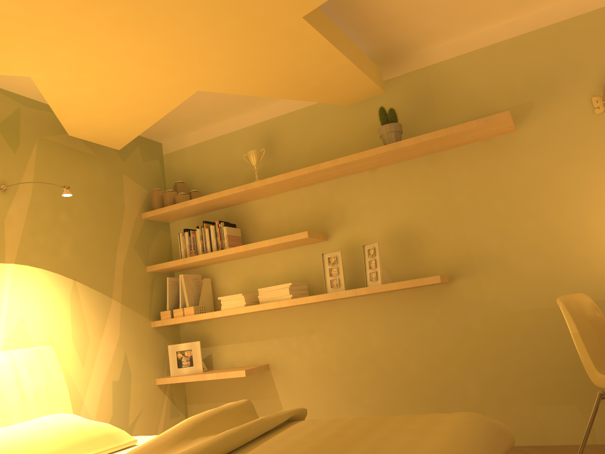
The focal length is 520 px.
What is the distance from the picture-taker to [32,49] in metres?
2.29

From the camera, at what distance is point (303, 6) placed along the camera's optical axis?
7.38ft

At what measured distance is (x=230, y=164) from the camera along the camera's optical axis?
3.94m

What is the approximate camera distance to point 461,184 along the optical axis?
3157 millimetres

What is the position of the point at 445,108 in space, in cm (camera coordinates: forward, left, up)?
(324, -89, 73)

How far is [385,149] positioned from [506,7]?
1.03 m

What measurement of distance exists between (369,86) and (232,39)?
3.36 feet

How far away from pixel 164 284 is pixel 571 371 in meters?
2.76

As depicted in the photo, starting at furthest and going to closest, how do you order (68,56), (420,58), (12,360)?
(420,58) → (12,360) → (68,56)

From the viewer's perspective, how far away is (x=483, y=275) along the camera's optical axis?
305cm

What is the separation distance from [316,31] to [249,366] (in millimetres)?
2294

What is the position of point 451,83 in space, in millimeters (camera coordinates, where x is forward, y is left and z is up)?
(3243, -920, 890)

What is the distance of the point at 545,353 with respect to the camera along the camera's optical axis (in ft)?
9.41

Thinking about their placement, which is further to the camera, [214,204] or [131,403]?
[214,204]

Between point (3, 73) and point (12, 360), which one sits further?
point (12, 360)

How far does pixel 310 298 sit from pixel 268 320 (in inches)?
23.1

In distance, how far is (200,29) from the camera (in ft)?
7.61

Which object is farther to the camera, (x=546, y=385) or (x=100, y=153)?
(x=100, y=153)

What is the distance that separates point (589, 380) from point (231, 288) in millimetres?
2327

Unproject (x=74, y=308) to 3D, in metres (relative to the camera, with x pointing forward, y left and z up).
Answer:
(3.21, 1.39, -0.50)

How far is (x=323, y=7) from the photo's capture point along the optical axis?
2.71m

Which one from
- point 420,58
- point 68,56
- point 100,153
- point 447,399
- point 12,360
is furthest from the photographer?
point 100,153

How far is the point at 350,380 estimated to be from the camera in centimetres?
336
